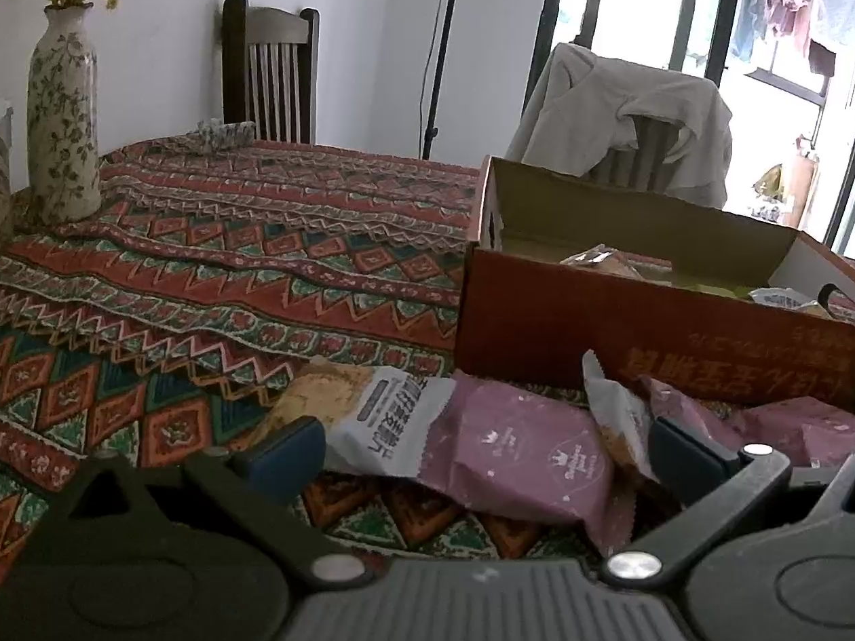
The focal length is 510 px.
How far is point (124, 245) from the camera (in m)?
0.309
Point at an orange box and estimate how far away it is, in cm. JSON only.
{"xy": [531, 313], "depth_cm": 24.4}
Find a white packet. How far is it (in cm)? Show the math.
Position in the image: (621, 414)
Edge pixels: (598, 426), (647, 404)
Size in pixels = √((647 - 598)² + (426 - 404)²) = 54 px
True size ≈ 2.2 cm
Depth = focal length · true size / size in pixels = 510 · 2.2 / 54 = 20.8 cm
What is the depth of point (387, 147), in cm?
189.3
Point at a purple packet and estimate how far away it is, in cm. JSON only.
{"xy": [509, 452], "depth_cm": 19.0}
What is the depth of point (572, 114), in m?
1.161
